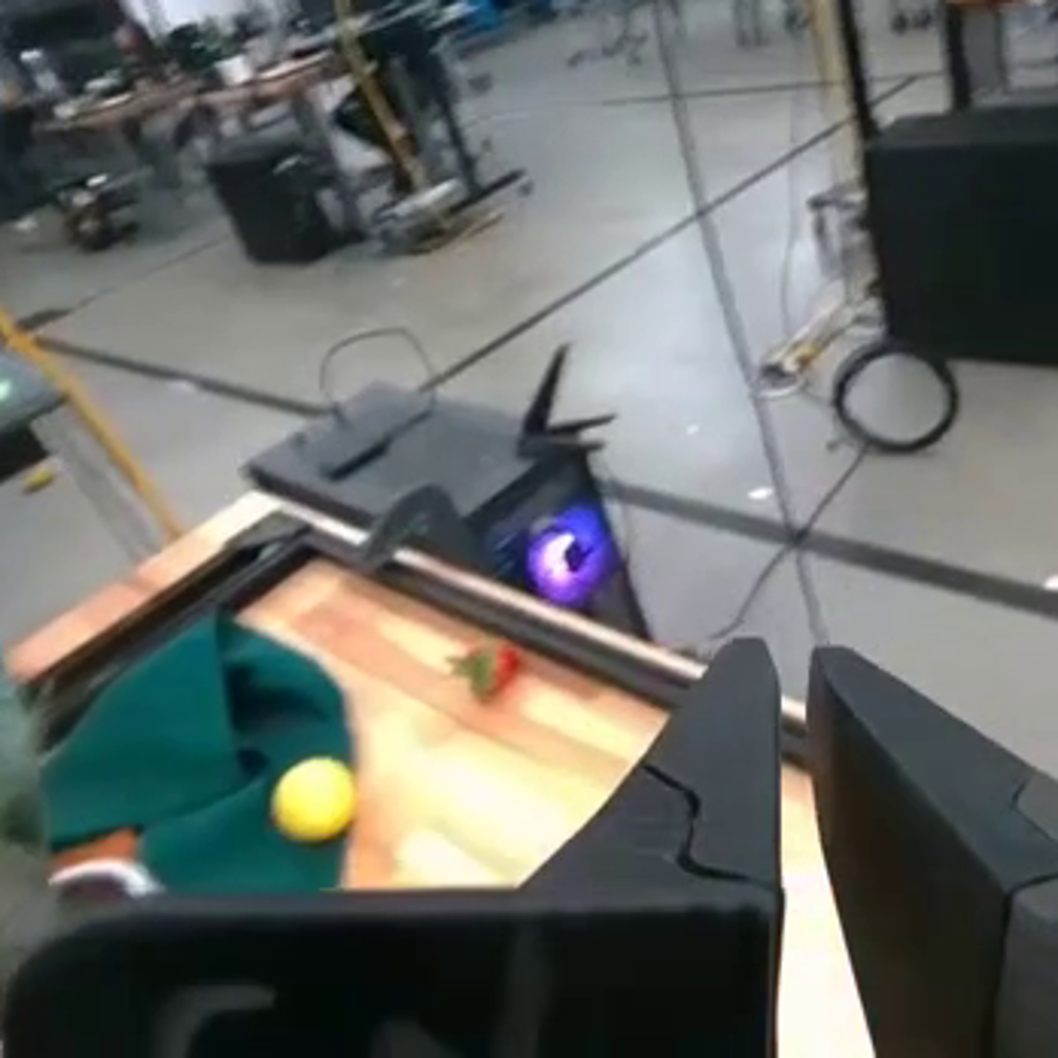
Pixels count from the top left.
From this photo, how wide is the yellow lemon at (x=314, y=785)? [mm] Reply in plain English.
I'd estimate 44 mm.
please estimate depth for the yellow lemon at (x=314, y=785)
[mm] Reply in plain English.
I'd estimate 558 mm.
